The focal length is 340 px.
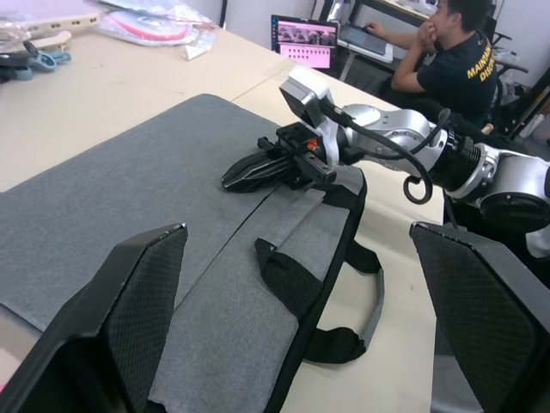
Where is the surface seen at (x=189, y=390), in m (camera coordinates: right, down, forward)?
(-0.048, 0.109, 0.198)

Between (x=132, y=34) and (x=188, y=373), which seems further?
(x=132, y=34)

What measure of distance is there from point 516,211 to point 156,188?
35.7cm

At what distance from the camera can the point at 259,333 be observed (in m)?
0.232

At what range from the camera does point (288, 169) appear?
350 millimetres

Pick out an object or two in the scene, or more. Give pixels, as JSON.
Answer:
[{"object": "person", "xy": [455, 60]}, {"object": "lit laptop screen", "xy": [304, 39]}]

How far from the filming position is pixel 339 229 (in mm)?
328

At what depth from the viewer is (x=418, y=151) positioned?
13.39 inches

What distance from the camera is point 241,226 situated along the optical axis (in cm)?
29.9

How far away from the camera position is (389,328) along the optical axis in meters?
0.315

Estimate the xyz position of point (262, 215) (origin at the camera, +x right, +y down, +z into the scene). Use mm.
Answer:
(-9, 10, 317)

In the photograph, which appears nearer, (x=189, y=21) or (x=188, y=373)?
(x=188, y=373)

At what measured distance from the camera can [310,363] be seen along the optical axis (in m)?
0.270

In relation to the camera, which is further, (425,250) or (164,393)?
(164,393)

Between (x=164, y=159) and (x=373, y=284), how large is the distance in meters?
0.253

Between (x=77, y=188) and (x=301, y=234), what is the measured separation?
201mm

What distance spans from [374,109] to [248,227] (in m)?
0.199

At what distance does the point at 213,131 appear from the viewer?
42.2cm
